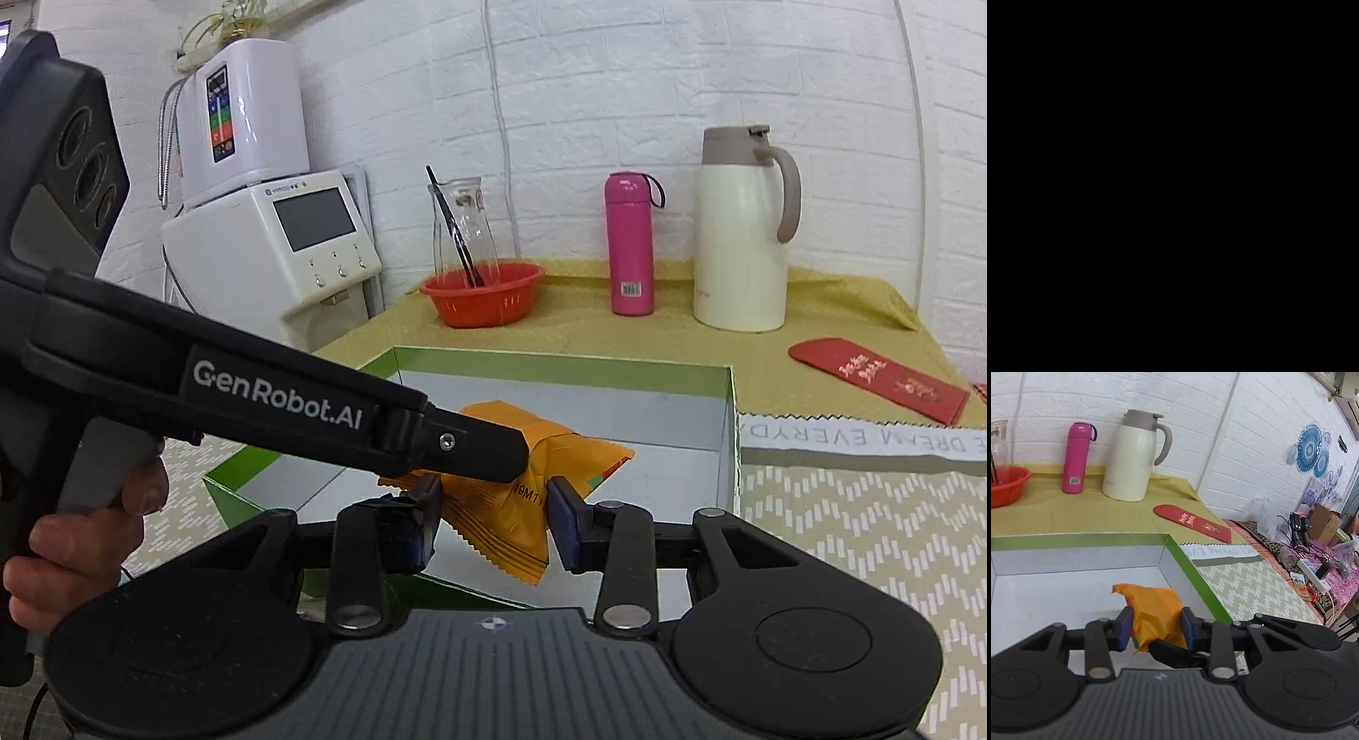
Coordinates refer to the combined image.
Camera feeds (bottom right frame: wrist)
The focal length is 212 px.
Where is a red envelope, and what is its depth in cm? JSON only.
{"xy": [1193, 522], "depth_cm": 56.6}
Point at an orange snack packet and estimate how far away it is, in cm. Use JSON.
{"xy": [1156, 613], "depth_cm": 14.5}
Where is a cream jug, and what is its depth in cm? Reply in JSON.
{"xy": [1133, 457], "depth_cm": 50.4}
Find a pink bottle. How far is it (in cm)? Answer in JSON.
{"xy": [1077, 457], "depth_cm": 47.4}
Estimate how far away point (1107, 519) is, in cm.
46.5
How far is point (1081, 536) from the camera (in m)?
0.268
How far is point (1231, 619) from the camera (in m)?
0.220
